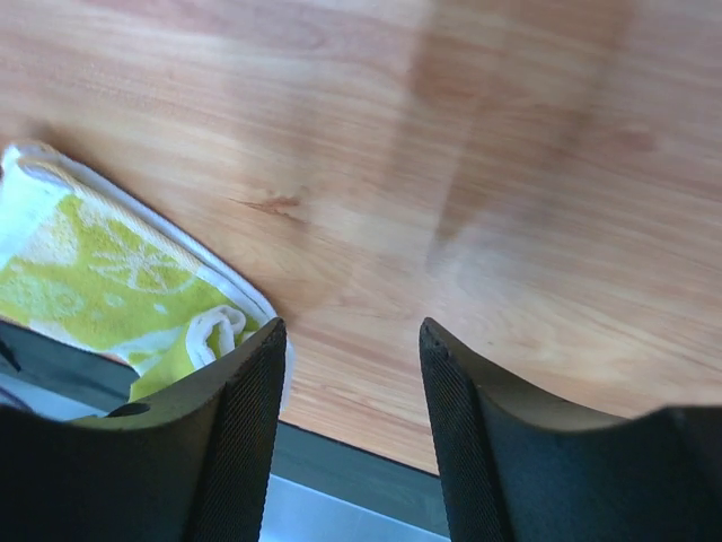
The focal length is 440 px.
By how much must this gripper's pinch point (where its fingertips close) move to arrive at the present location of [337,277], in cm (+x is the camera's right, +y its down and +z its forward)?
(-0.6, -1.7, 2.9)

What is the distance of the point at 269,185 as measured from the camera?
0.501ft

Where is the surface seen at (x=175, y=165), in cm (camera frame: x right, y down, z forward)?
(-6.6, -3.8, 15.9)

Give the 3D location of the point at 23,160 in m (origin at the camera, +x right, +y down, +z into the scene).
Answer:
(-0.125, -0.041, 0.162)

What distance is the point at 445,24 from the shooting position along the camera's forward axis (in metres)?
0.10

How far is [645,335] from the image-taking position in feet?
0.50

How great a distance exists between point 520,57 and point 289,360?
0.609 ft

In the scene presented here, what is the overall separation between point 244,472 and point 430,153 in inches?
3.73

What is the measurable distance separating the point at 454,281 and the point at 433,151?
5.4cm

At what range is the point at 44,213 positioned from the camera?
0.18m

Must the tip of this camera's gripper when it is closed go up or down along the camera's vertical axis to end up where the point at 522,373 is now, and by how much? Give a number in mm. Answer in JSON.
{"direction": "down", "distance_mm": 24}

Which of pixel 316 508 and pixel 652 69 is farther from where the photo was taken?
pixel 316 508

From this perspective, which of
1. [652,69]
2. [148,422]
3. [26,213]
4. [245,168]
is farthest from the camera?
[26,213]

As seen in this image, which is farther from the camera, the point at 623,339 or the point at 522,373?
the point at 522,373

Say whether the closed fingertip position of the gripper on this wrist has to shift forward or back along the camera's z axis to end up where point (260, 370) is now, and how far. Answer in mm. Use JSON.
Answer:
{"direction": "back", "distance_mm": 41}

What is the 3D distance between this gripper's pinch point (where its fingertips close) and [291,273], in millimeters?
48

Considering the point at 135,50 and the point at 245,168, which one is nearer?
the point at 135,50

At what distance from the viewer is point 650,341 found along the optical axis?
0.500ft

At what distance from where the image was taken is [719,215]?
0.371ft

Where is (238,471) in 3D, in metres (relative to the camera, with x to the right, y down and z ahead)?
(-0.024, 0.041, 0.089)

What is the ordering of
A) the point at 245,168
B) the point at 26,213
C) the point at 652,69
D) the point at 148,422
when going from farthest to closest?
1. the point at 26,213
2. the point at 245,168
3. the point at 652,69
4. the point at 148,422

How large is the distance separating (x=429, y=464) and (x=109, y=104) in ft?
0.88

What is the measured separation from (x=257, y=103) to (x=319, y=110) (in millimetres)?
20

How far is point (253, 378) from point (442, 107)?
0.08 metres

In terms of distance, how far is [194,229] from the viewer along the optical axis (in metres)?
0.18

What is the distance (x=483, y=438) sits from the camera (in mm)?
76

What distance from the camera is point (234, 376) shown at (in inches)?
3.67
